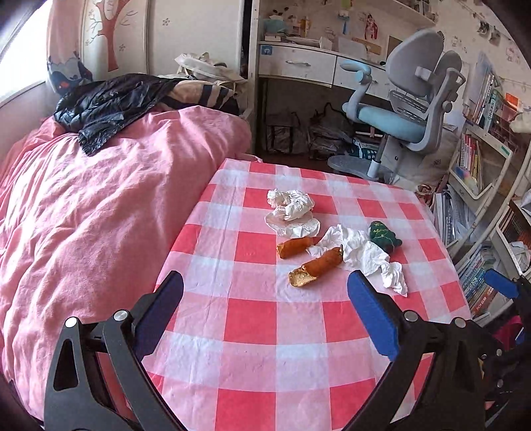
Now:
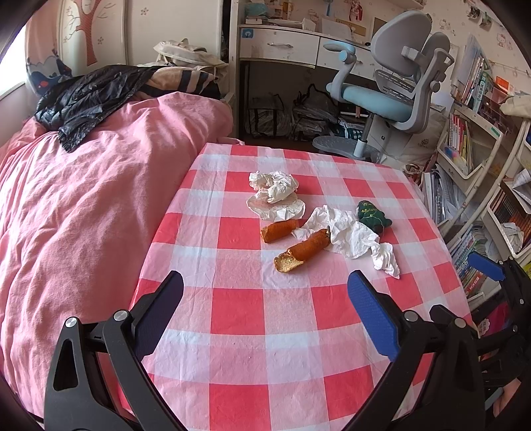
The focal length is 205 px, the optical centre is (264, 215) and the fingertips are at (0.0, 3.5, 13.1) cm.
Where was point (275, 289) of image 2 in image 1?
[288, 303]
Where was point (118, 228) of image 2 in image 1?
[137, 234]
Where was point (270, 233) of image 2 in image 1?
[286, 249]
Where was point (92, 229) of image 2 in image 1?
[111, 233]
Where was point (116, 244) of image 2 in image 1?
[135, 249]
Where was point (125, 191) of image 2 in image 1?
[146, 199]
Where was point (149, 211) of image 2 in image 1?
[168, 220]
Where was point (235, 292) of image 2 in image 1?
[250, 303]
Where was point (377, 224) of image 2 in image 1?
[388, 244]
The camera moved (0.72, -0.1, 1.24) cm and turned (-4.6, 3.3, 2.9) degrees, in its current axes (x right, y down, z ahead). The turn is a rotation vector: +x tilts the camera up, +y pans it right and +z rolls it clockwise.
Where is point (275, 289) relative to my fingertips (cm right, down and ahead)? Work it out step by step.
Match in image 1: (288, 303)
Lens distortion: small
Corrected for the turn = (288, 303) rotated by (4.6, -3.3, -2.9) degrees = (279, 283)
Parallax in y = 283 − 289 = -6 px, too small to triangulate
Depth ≈ 21.9 cm
Right of the camera ≈ 1.3 cm
Down from the camera ≈ 8.3 cm
Offset = (right, down, depth) − fingertips = (1.3, 8.3, 21.9) − (0.0, 3.5, 13.1) = (1.3, 4.8, 8.8) cm
Between the fingers? no
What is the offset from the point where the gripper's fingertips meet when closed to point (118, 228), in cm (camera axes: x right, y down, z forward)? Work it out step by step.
Match in image 1: (137, 234)
Lens distortion: too large to triangulate
Depth ≈ 21.9 cm
Right of the camera ≈ -19.0 cm
Down from the camera ≈ 1.6 cm
Offset = (right, down, depth) − fingertips = (-19.0, 1.6, 21.9) − (0.0, 3.5, 13.1) = (-19.0, -1.9, 8.8) cm
Between the fingers? no
